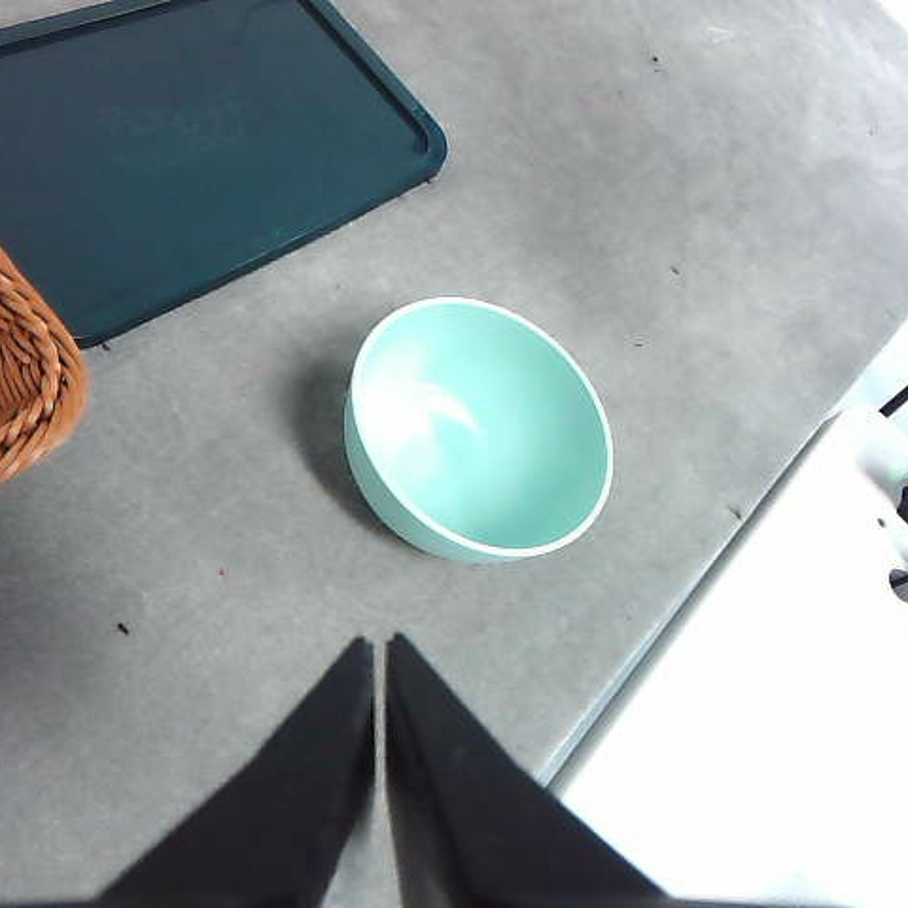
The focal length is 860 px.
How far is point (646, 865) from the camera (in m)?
0.358
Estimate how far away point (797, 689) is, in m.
0.428
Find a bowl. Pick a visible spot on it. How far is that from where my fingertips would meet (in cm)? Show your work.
Where the fingertips would meet: pixel (388, 661), depth ~ 12.3 cm
Bowl: pixel (477, 434), depth ~ 41.7 cm
Ahead = object depth - fingertip depth = 41.7 - 12.3 = 29.4 cm
Right of the fingertips ~ 4.6 cm
Down from the fingertips ~ -4.0 cm
Straight-line distance = sqrt(ahead**2 + right**2 + down**2) = sqrt(29.4**2 + 4.6**2 + (-4.0)**2) = 30.0 cm
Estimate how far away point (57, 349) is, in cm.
29.1
